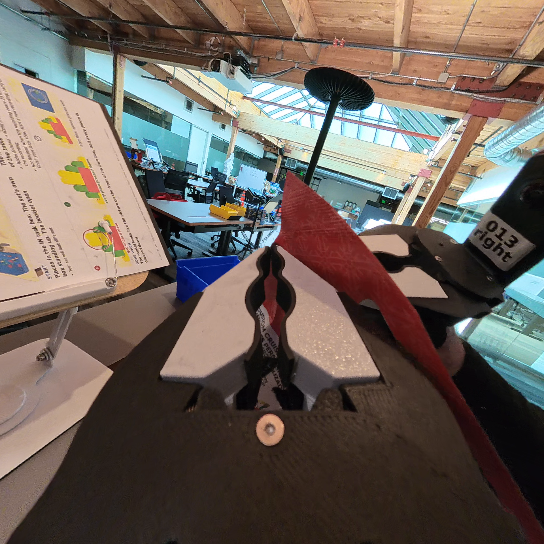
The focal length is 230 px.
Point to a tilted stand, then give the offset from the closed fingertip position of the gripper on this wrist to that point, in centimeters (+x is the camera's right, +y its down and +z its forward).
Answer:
[59,176], offset (-26.6, -10.3, 13.3)

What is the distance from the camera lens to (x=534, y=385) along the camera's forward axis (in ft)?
9.712

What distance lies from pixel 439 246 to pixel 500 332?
457.5cm

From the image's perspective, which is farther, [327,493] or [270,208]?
[270,208]

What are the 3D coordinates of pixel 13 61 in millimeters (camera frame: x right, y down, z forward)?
(-5653, -4607, 4985)

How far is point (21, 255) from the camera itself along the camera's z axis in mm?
229

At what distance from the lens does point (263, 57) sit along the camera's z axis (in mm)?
3987

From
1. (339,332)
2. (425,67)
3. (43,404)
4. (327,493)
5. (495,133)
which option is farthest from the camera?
(495,133)

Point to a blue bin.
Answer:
(203,273)

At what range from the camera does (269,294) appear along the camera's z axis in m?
0.147

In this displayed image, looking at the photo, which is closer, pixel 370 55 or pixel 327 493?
pixel 327 493

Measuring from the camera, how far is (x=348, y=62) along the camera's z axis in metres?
3.451

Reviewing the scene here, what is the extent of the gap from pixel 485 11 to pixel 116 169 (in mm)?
3912

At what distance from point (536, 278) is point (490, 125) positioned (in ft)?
9.517

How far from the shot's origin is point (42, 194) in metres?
0.263

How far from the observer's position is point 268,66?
3978mm

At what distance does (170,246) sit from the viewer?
3033 millimetres

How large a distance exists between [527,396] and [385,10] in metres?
4.849

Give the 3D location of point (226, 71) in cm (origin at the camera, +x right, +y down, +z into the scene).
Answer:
(-72.7, -320.2, 365.1)
